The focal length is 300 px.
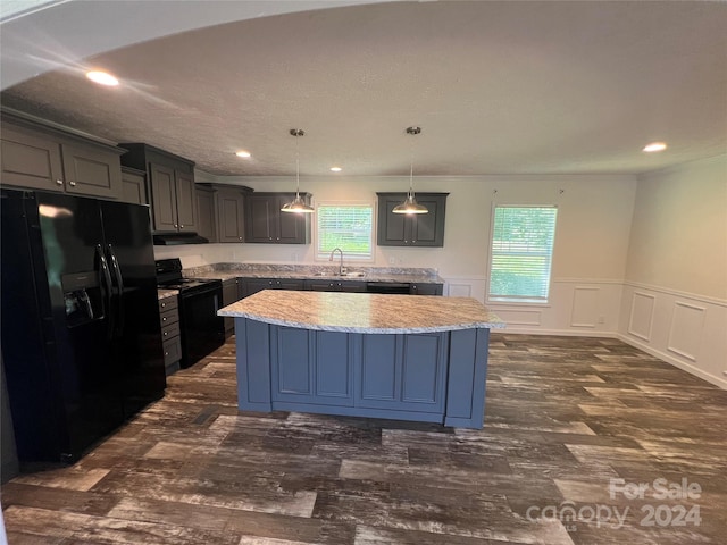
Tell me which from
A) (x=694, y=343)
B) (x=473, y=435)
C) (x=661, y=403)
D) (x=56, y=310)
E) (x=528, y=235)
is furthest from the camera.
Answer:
(x=528, y=235)

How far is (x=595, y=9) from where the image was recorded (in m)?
1.18

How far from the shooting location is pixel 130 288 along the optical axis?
96.3 inches

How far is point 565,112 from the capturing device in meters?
2.21

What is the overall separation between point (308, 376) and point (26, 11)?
8.17 feet

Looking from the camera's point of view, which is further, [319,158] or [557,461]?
[319,158]

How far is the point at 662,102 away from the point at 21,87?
425cm

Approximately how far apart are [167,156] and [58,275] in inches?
84.6

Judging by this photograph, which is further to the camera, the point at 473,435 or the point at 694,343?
the point at 694,343

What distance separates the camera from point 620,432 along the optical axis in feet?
8.12

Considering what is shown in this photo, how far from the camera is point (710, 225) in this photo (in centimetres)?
341

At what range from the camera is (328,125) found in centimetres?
252

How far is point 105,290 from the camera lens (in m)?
2.21

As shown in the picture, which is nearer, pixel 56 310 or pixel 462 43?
pixel 462 43

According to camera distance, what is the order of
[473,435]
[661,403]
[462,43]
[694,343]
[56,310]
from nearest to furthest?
1. [462,43]
2. [56,310]
3. [473,435]
4. [661,403]
5. [694,343]

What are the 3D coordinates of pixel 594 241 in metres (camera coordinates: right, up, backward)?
(3.59, 0.49, -4.63)

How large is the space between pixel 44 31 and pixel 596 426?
157 inches

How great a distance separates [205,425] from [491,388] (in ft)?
9.01

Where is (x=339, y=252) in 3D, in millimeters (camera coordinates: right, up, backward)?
(-423, 344, -5160)

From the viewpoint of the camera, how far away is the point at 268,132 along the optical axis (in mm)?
2719

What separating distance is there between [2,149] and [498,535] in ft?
12.4

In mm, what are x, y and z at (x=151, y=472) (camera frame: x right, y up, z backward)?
(-1407, -1331, -1980)

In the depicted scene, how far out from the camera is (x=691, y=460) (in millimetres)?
2164
